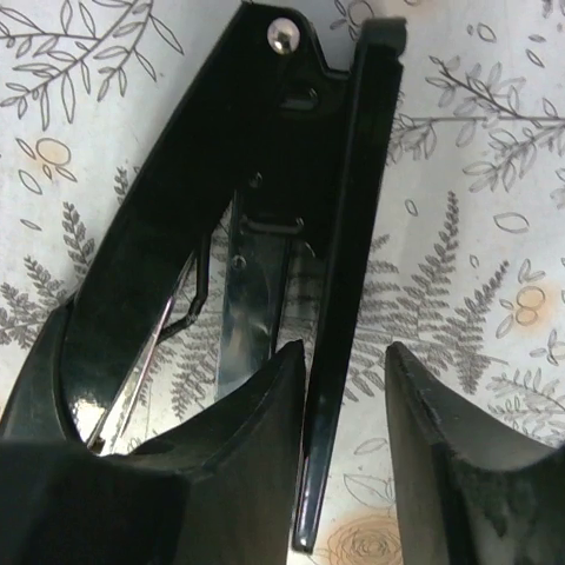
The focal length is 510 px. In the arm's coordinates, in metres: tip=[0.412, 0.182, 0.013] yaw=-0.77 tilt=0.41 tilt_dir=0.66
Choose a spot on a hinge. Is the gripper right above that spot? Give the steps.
Hinge: pixel (283, 35)
Going straight down, the gripper lands at: (343, 350)
Gap right in the picture ~ -0.011 m
Gap up in the picture ~ 0.083 m
Picture right, in the arm's axes = (cos(yaw), sin(yaw)) = (cos(-0.77), sin(-0.77)) = (0.718, -0.696)
Picture up, in the arm's axes = (-sin(yaw), cos(yaw)) = (0.696, 0.718)
Move = gap right * picture right + gap up * picture up = -0.011 * (0.718, -0.696) + 0.083 * (0.696, 0.718) = (0.050, 0.067) m
Goal = tip + move = (0.412, 0.182) + (0.050, 0.067) = (0.462, 0.249) m
Distance to move = sqrt(0.050**2 + 0.067**2) = 0.084 m
Lined up (within 0.02 m)? 0.084 >= 0.02, so no
